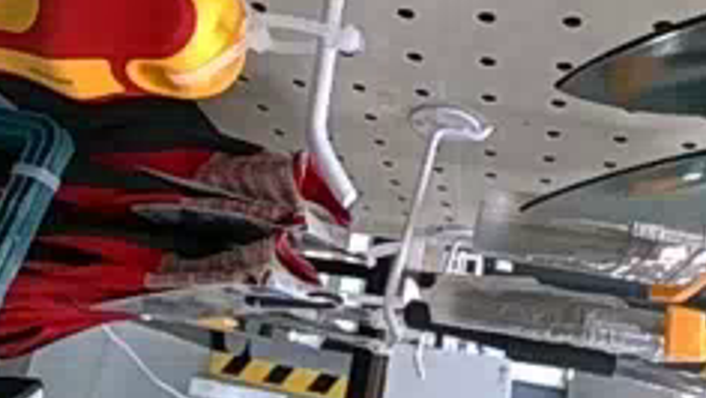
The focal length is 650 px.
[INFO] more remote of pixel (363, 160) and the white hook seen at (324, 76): Pixel (363, 160).
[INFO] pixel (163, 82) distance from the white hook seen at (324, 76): 3.7 cm.
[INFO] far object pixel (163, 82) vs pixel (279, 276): Pixel (279, 276).
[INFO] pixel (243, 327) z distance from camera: 47.1 cm.
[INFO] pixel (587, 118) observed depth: 27.6 cm.
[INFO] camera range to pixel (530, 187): 36.1 cm.
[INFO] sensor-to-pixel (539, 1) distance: 21.0 cm.
